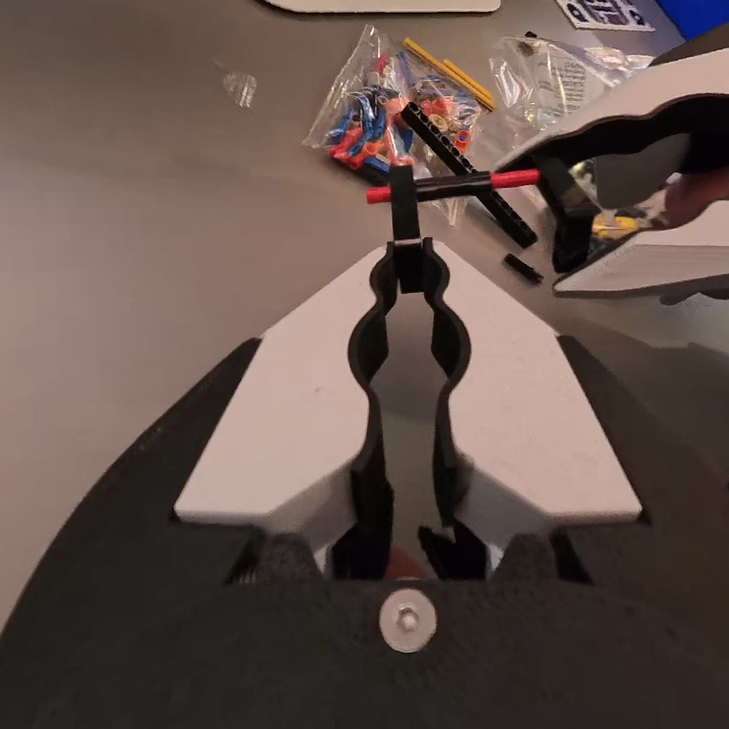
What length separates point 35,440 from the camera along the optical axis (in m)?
0.152

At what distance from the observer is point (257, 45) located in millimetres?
223

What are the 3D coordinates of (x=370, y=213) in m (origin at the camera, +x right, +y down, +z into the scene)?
(0.005, -0.076, 0.220)

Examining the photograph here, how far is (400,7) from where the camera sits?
272 millimetres

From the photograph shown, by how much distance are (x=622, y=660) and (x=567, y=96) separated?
333mm

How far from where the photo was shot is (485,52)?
0.299 m

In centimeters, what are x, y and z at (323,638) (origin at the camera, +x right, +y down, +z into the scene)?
(-0.3, 2.7, 5.3)

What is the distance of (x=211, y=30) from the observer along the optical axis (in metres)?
0.215

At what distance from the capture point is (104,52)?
192mm

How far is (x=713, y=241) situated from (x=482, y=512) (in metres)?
0.104

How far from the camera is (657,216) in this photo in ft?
0.927

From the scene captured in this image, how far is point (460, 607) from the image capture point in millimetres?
54

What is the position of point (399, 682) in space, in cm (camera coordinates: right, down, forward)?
(0.4, 3.0, 5.0)

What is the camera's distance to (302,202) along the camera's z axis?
20.7cm
